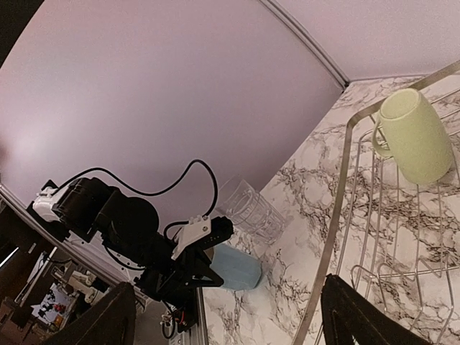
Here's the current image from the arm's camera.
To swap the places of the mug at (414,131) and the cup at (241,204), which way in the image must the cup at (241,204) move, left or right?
right
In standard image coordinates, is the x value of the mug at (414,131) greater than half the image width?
yes
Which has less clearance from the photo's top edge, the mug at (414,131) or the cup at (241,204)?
the mug
